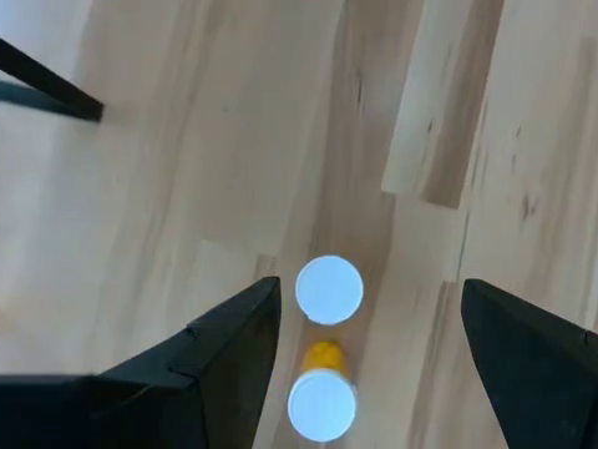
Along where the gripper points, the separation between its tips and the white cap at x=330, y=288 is 3.8 cm.
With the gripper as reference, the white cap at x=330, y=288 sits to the left.
